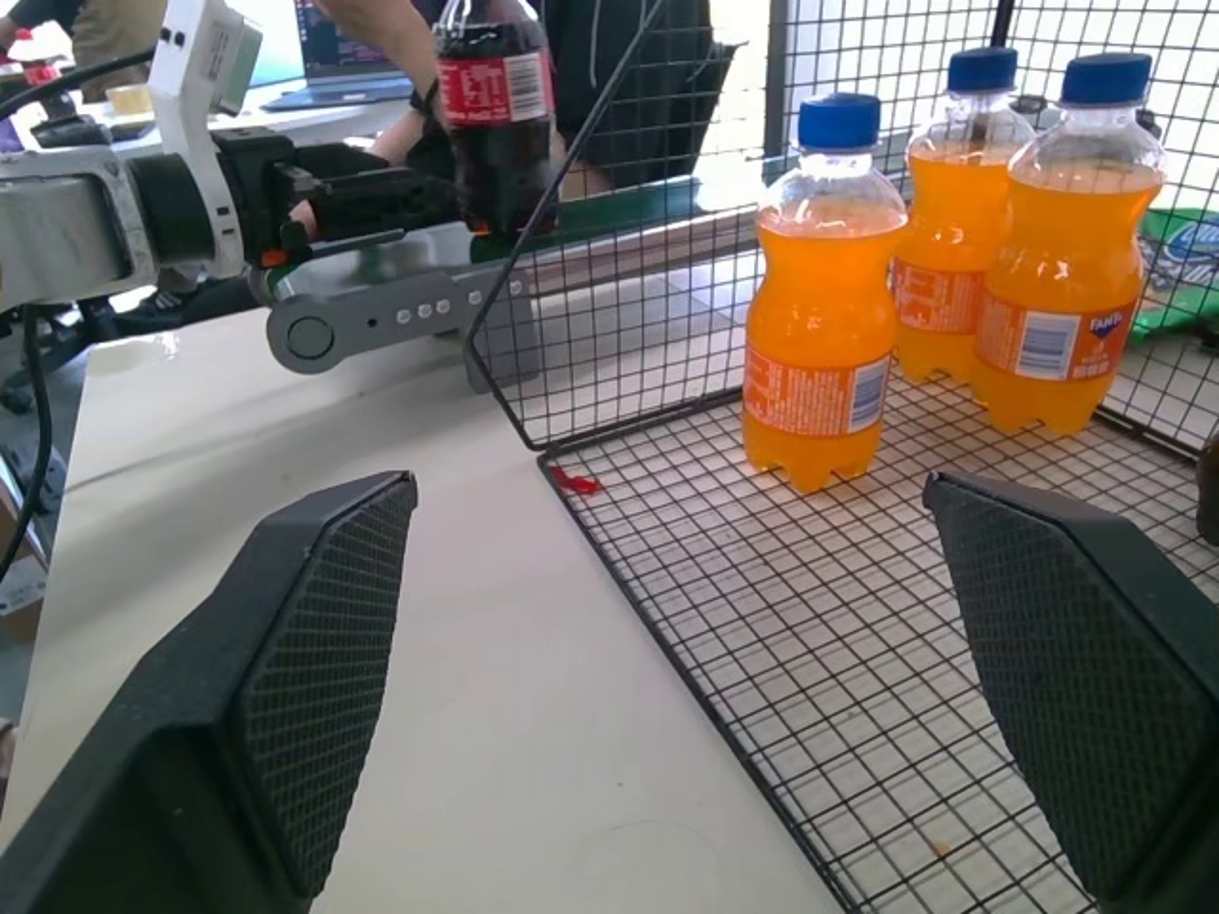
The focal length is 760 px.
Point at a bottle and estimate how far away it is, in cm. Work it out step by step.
Pixel: (831, 219)
Edge pixels: (808, 492), (841, 94)
Size in the image = √((841 − 808)² + (492 − 94)²) = 399 px
Real size ≈ 16.2 cm
Distance from the camera = focal length × real size / size in the image = 760 × 16.2 / 399 = 30.9 cm
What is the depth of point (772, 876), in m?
0.20
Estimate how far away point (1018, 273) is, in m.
0.33
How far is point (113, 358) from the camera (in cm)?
53.7
